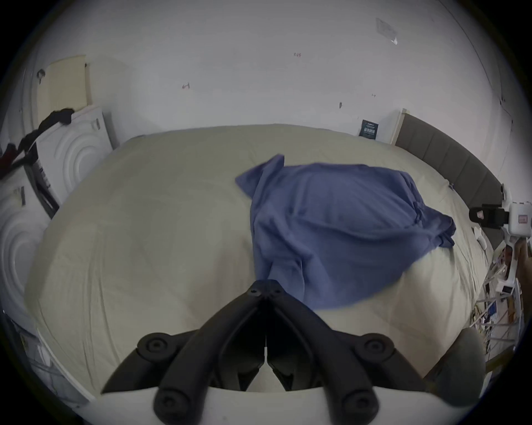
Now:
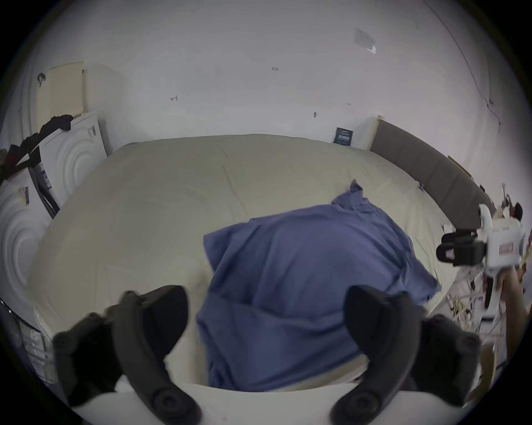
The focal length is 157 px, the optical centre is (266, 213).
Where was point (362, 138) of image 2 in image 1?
[387, 132]
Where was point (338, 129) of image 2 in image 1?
[364, 122]
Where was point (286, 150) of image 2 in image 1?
[317, 140]
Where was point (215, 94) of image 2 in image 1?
[232, 81]
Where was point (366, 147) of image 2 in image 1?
[391, 141]
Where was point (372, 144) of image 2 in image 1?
[397, 138]
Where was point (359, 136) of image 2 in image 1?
[384, 130]
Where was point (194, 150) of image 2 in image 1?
[211, 139]
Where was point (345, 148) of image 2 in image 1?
[372, 141]
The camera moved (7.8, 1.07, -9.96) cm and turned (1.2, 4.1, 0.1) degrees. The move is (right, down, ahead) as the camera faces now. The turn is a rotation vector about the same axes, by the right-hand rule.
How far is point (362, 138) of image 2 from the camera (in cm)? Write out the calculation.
Match in image 1: (387, 132)
Lens distortion: too large to triangulate
Estimated depth: about 113.1 cm
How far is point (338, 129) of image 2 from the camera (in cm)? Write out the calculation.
Match in image 1: (364, 122)
Lens distortion: too large to triangulate
Estimated depth: about 107.1 cm
